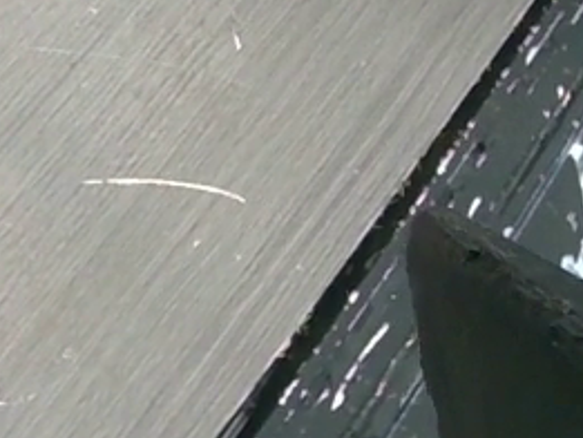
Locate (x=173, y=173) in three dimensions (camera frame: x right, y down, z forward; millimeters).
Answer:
(-53, -21, 428)

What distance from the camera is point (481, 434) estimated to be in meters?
0.127

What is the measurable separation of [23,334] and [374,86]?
210mm

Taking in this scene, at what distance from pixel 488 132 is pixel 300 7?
5.16 inches

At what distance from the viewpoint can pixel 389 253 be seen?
0.498 meters

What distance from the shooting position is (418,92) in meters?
0.502

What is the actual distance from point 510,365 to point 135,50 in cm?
32.3

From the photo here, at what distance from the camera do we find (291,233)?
0.465m

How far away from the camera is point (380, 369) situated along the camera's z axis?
49.8cm

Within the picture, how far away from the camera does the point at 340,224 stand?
1.575 feet

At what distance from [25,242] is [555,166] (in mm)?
301

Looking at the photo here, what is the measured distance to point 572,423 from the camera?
0.336ft

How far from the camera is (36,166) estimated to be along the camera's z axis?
1.288ft

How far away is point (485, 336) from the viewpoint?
12.4cm

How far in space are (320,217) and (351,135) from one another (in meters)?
0.044

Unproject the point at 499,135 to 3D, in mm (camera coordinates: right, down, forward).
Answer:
(107, -46, 533)

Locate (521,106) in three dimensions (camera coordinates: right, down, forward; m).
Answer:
(0.121, -0.062, 0.542)

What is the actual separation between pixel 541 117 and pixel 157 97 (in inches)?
9.12

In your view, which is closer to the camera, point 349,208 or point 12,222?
point 12,222
